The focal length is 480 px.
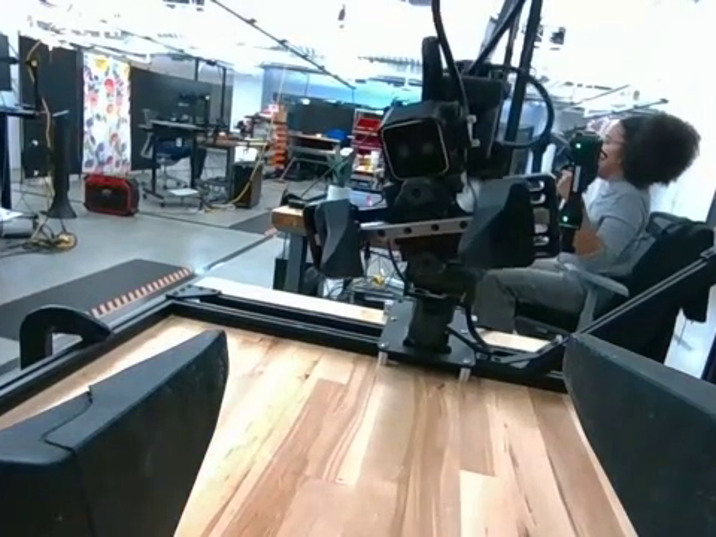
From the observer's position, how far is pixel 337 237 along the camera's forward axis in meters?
0.359

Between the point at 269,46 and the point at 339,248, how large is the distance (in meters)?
5.387

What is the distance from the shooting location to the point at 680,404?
7.2cm

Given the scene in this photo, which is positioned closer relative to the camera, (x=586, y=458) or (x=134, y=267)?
(x=586, y=458)

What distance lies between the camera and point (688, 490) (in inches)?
2.82

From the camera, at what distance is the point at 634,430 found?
8.3cm

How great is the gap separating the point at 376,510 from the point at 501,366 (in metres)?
0.306

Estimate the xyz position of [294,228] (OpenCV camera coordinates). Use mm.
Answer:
(-224, -139, 1711)

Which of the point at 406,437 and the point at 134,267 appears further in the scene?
the point at 134,267

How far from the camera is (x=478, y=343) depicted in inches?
25.71

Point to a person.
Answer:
(628, 194)

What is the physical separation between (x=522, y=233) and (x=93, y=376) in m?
0.455

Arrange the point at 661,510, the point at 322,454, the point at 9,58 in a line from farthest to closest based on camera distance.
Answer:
1. the point at 9,58
2. the point at 322,454
3. the point at 661,510

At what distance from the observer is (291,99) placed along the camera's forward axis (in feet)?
17.179

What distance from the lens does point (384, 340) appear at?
2.123 ft

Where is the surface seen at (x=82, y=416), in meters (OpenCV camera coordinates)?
(-0.038, 0.020, 0.066)

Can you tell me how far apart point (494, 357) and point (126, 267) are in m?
3.209

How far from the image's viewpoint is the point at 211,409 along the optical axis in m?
0.095
